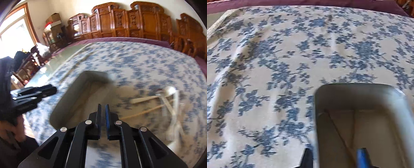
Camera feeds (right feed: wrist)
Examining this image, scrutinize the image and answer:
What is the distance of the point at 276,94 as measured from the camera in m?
0.301

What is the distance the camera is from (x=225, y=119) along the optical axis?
0.855 feet

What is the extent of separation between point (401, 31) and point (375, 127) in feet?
1.291

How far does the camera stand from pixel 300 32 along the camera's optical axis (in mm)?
463

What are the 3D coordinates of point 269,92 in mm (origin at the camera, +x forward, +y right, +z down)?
(304, -67, 12)

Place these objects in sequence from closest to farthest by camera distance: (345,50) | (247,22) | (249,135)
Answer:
(249,135) → (345,50) → (247,22)

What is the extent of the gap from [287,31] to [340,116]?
0.952ft

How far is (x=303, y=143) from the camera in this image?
0.235 m

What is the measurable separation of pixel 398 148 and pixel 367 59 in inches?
8.26

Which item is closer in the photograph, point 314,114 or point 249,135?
point 314,114

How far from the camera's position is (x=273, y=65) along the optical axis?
1.168 feet

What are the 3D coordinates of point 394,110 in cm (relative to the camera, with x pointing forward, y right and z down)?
(25.1, 12.1, 3.8)

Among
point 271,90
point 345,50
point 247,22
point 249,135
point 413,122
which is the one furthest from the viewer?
point 247,22

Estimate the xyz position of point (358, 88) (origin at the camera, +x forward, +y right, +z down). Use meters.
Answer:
(0.245, 0.064, 0.005)

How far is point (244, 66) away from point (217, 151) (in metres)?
0.180

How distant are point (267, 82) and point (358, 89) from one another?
160 mm

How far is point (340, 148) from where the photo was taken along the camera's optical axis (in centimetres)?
22.8

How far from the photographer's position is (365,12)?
613 mm

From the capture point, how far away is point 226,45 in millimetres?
423

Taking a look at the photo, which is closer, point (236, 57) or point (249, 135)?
point (249, 135)

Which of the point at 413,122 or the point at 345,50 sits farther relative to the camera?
the point at 345,50

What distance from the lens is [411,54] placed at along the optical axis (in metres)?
0.419

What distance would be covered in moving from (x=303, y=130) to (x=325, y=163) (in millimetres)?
57
